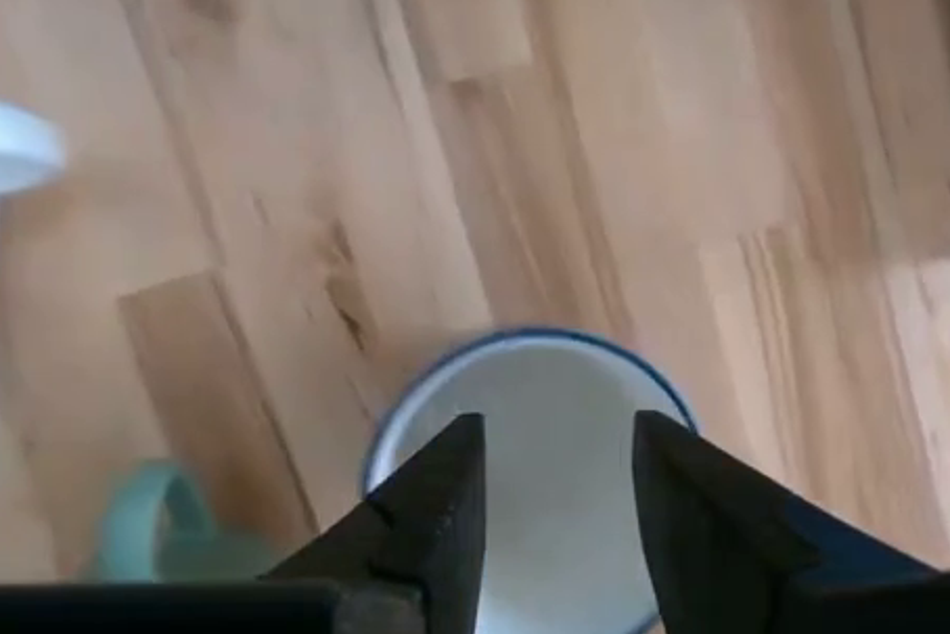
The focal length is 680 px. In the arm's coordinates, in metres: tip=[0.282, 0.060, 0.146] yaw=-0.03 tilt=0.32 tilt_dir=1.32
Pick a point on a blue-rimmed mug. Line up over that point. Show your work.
Blue-rimmed mug: pixel (538, 392)
Going straight down, the gripper lands at: (527, 392)
Gap right in the picture ~ 0.003 m
Gap up in the picture ~ 0.000 m
Picture right, in the arm's axes = (cos(yaw), sin(yaw)) = (cos(-0.03), sin(-0.03)) = (1.000, -0.030)
Picture up, in the arm's axes = (-sin(yaw), cos(yaw)) = (0.030, 1.000)
Move = gap right * picture right + gap up * picture up = 0.003 * (1.000, -0.030) + 0.000 * (0.030, 1.000) = (0.003, 0.000) m
Target = tip + move = (0.282, 0.060) + (0.003, 0.000) = (0.285, 0.060) m
Length of the move = sqrt(0.003**2 + 0.000**2) = 0.003 m
Already lined up (within 0.02 m)? 0.003 < 0.02, so yes
